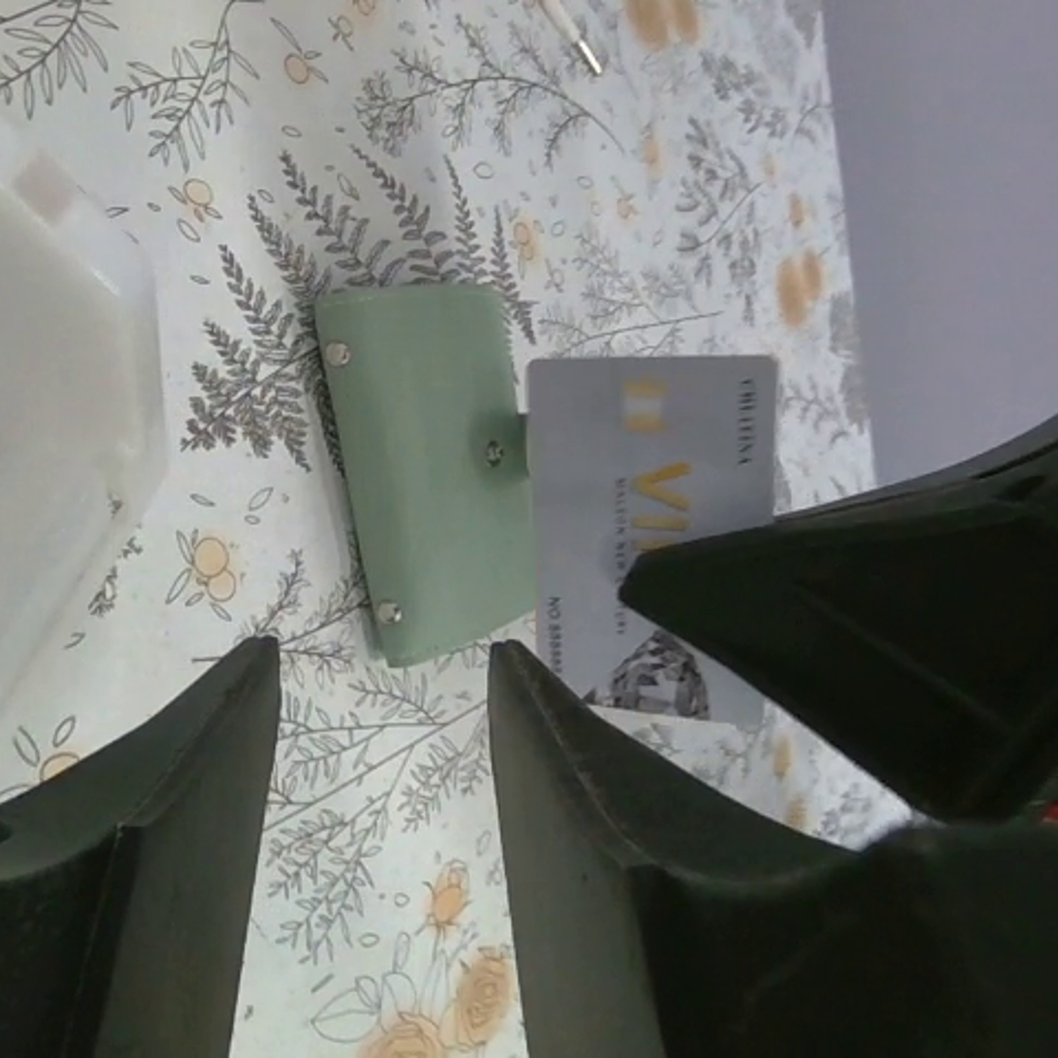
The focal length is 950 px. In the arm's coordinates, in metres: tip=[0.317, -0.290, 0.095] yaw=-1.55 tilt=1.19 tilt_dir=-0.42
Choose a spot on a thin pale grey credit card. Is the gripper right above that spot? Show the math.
Thin pale grey credit card: at (651, 430)
Where the gripper would land: (96, 657)
Error right in the picture: about 0.075 m
Error up in the picture: about 0.048 m
Picture right, in the arm's axes = (cos(yaw), sin(yaw)) = (cos(-1.55), sin(-1.55)) = (0.021, -1.000)
Picture up, in the arm's axes = (-sin(yaw), cos(yaw)) = (1.000, 0.021)
Move = error right * picture right + error up * picture up = 0.075 * (0.021, -1.000) + 0.048 * (1.000, 0.021) = (0.050, -0.074) m
Target = tip + move = (0.317, -0.290) + (0.050, -0.074) = (0.367, -0.364) m
Length of the move = sqrt(0.050^2 + (-0.074)^2) = 0.089 m
Lined up (within 0.02 m)? 0.089 >= 0.02, so no
